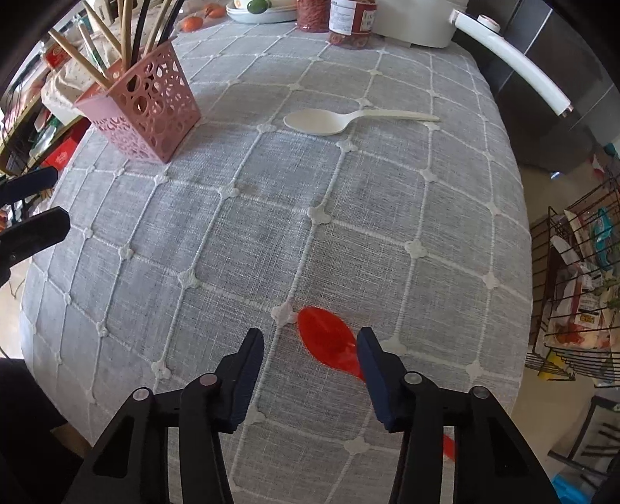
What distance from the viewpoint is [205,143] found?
17.4cm

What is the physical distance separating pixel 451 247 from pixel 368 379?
0.123 meters

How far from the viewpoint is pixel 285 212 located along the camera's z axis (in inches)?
6.34

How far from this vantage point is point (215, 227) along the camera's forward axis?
0.158 meters

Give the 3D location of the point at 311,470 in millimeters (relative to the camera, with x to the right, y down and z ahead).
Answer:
(0, 132, 120)

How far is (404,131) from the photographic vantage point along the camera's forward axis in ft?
0.588

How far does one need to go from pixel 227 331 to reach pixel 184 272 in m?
0.052

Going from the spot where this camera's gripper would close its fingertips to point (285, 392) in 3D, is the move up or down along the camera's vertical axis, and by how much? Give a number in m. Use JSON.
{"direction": "down", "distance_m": 0.038}

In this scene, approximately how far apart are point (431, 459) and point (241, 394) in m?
0.064

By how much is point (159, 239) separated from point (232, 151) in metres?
0.092

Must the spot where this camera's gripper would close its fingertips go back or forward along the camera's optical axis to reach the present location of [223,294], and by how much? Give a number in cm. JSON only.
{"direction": "forward", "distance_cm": 1.9}

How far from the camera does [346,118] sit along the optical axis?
0.559 feet

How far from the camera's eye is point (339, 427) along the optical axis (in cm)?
12.8

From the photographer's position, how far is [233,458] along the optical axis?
0.396 feet

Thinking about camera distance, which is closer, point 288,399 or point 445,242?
point 288,399

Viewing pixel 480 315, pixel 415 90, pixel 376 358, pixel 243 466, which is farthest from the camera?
pixel 415 90

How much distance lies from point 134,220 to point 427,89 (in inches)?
13.24

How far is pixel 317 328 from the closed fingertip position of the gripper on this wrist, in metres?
0.009

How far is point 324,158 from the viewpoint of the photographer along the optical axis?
0.562 ft

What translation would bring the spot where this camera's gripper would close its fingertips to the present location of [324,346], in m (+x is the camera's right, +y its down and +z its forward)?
(0.006, 0.007, 0.007)

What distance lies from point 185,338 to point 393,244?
0.157m

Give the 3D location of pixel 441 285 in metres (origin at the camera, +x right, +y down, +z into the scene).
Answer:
(0.091, 0.009, 0.151)

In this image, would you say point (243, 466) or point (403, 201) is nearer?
point (243, 466)

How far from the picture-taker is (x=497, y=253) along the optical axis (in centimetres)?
15.6

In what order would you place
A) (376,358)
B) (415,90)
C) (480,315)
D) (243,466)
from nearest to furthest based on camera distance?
(376,358), (243,466), (480,315), (415,90)

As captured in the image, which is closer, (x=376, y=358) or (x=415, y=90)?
(x=376, y=358)

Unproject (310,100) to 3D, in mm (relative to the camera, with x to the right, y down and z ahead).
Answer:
(-1, -164, 186)
